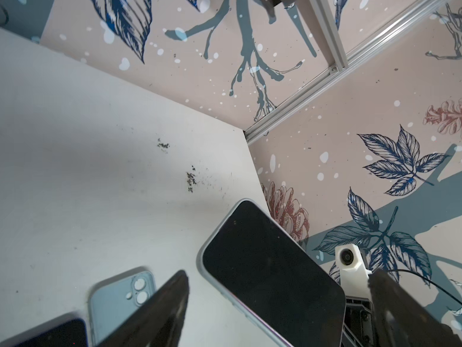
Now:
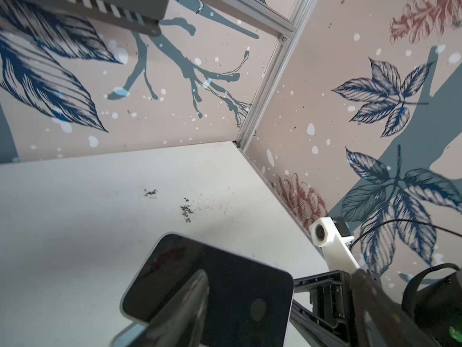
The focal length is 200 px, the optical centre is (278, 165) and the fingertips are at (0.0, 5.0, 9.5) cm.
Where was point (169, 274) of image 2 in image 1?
[246, 241]
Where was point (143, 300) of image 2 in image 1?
[219, 259]
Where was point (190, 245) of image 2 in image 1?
[267, 222]
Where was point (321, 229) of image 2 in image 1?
[348, 254]
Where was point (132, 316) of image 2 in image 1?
[208, 272]
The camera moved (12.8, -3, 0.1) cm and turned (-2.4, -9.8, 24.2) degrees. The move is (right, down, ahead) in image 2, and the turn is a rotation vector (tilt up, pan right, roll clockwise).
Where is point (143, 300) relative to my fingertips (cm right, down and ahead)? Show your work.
Match in image 1: (219, 259)
Lens distortion: small
With the camera's turn undone = (219, 259) rotated by (2.4, 9.8, -24.2) degrees = (294, 256)
Parallax in x = 294 − 143 = 151 px
Pixels from centre = 294 − 278 = 16 px
Depth = (focal length × move right − pixels from centre × move ahead) / parallax = (200 × 12.8 − 16 × 0.1) / 151 = (2560 − 1.6) / 151 = 2558.4 / 151 = 16.9 cm
Right of the camera ≈ -11.4 cm
Down from the camera ≈ 10.7 cm
Offset = (right, down, depth) − fingertips = (-11.4, 10.7, 16.9) − (0.0, 5.0, 9.5) = (-11.4, 5.7, 7.4) cm
Is that point where the fingertips would close? no
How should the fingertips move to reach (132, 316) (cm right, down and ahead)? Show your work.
Match in image 1: (208, 272)
Lens distortion: small
With the camera's turn undone = (208, 272) rotated by (2.4, 9.8, -24.2) degrees = (290, 271)
Parallax in x = 290 − 132 = 158 px
Pixels from centre = 290 − 278 = 12 px
Depth = (focal length × move right − pixels from centre × move ahead) / parallax = (200 × 12.8 − 12 × 0.1) / 158 = (2560 − 1.2) / 158 = 2558.8 / 158 = 16.2 cm
Right of the camera ≈ -11.9 cm
Down from the camera ≈ 11.5 cm
Offset = (right, down, depth) − fingertips = (-11.9, 11.5, 16.2) − (0.0, 5.0, 9.5) = (-11.9, 6.5, 6.7) cm
Is that point where the fingertips would close? no
